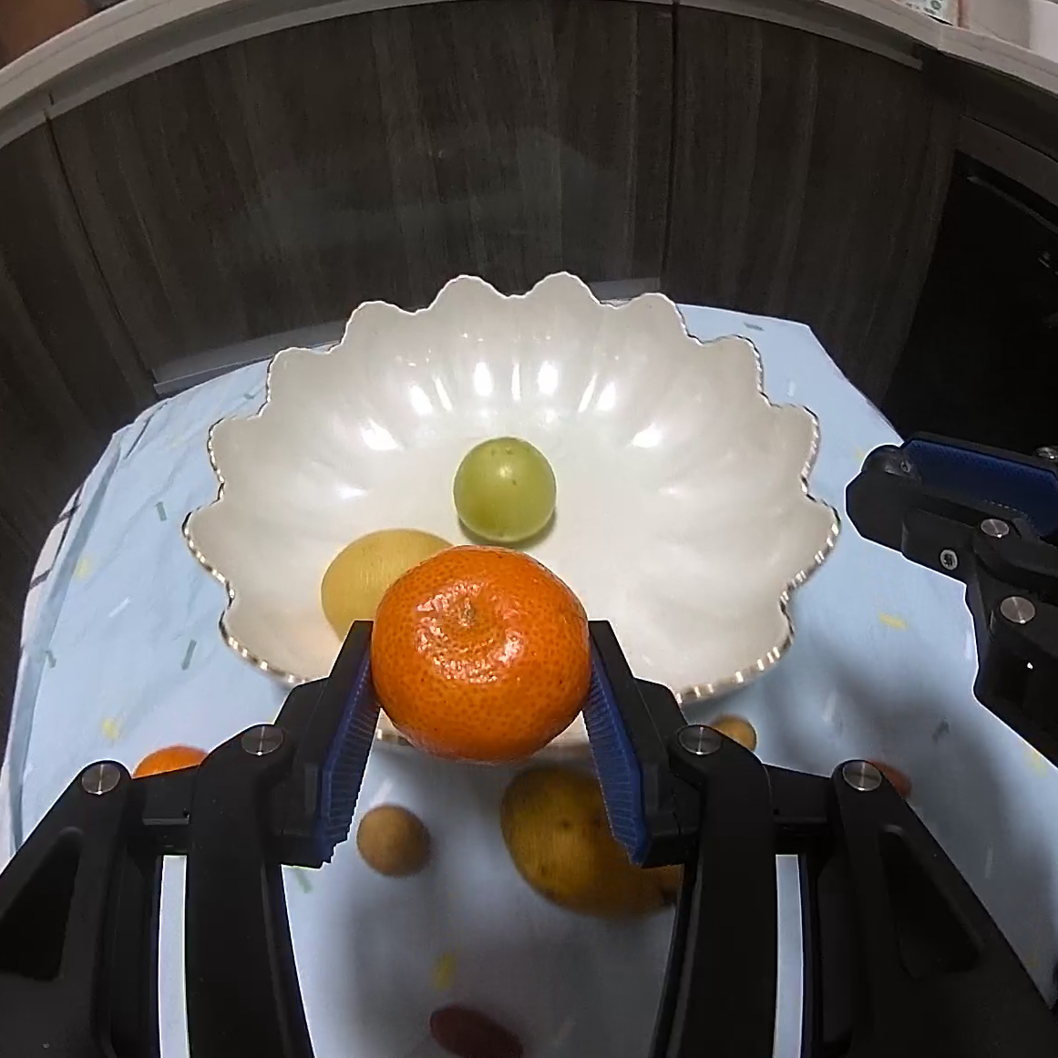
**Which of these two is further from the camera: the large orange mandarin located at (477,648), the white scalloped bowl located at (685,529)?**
the white scalloped bowl

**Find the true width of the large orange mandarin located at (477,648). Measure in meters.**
0.039 meters

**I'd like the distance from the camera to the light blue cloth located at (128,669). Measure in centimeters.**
23.2 centimeters

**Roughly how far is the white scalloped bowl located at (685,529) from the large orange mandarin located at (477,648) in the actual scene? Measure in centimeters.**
19.8 centimeters

